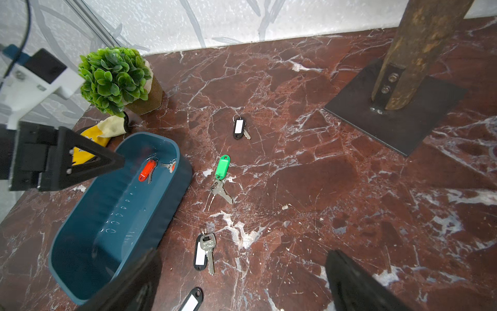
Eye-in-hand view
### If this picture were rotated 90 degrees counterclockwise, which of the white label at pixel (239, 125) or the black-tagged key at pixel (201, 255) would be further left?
the white label

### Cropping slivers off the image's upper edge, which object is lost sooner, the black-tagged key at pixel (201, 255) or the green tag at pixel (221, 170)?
the green tag

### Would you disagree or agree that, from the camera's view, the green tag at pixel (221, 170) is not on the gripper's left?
disagree

